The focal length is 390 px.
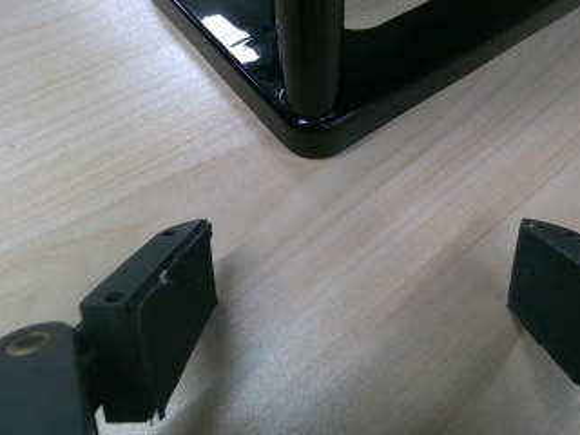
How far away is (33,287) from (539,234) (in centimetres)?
12.5

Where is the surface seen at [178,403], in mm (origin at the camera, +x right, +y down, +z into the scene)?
(-26, 43, 94)

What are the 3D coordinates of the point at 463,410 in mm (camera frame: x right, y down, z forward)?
(40, 45, 88)

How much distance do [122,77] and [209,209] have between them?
6.7 centimetres

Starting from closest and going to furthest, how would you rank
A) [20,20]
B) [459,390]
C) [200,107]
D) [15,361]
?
[15,361]
[459,390]
[200,107]
[20,20]

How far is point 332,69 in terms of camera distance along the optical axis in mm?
104

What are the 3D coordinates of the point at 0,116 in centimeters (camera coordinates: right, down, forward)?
(-9.8, -3.4, 14.2)

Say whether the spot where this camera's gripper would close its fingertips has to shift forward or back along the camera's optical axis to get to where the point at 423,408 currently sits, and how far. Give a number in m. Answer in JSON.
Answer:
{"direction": "back", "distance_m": 0.024}

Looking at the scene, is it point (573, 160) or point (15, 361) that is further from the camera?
point (573, 160)

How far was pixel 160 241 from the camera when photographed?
8.2 centimetres

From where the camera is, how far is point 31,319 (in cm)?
10.7

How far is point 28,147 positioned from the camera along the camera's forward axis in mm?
135

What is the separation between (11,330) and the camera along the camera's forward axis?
4.18 inches

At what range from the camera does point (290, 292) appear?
104 mm

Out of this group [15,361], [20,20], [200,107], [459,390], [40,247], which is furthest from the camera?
[20,20]

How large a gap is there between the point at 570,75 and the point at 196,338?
153 millimetres

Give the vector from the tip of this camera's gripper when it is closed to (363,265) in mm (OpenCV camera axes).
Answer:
(0, 6, -6)

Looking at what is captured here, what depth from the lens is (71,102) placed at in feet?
0.470

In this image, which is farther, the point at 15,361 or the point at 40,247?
the point at 40,247

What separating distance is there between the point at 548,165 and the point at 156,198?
122 millimetres

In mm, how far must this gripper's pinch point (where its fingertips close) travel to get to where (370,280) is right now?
12

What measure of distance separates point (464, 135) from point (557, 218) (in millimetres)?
38

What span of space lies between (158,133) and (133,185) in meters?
0.021

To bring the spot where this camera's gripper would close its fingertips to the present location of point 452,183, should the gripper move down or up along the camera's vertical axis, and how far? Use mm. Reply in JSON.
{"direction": "up", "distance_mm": 18}

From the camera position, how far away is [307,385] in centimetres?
9.3

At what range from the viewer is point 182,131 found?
0.133 meters
